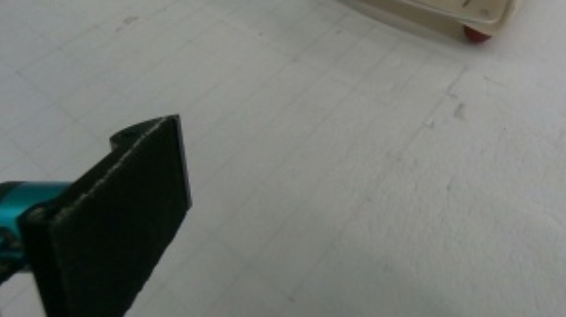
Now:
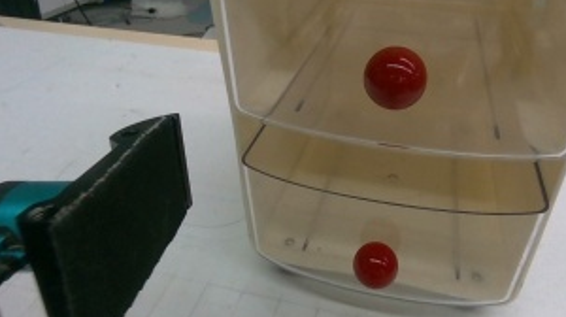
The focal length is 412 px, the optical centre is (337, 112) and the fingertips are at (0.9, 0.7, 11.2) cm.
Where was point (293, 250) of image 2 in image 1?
out of view
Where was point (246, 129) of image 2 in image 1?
out of view
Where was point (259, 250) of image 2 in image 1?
out of view
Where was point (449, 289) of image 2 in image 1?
[451, 8]
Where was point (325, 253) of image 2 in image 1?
out of view
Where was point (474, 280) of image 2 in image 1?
[481, 13]
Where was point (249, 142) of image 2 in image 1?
out of view
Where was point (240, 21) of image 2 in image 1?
out of view
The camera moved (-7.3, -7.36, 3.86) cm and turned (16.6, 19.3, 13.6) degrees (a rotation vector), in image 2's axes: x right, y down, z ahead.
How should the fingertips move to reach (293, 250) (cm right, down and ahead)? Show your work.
Match in image 1: out of view, so can't triangulate
Estimated depth ≈ 18.8 cm
Right of the camera = (x − centre x) × depth ÷ focal length = (293 − 337) × 18.8 ÷ 412 = -2.0 cm
Down from the camera = (y − centre y) × depth ÷ focal length = (250 − 112) × 18.8 ÷ 412 = 6.3 cm
From the fingertips = (right, down, depth) − fingertips = (-2.0, 6.3, 18.8) − (0.9, 0.7, 11.2) = (-2.9, 5.6, 7.6) cm
Between the fingers? no
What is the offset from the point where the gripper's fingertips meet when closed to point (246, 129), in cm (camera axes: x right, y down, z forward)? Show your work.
Match in image 1: out of view, so can't triangulate
Estimated depth ≈ 16.2 cm
Right of the camera = (x − centre x) × depth ÷ focal length = (246 − 337) × 16.2 ÷ 412 = -3.6 cm
Down from the camera = (y − centre y) × depth ÷ focal length = (129 − 112) × 16.2 ÷ 412 = 0.7 cm
From the fingertips = (right, down, depth) − fingertips = (-3.6, 0.7, 16.2) − (0.9, 0.7, 11.2) = (-4.5, 0.0, 5.0) cm
Between the fingers? no
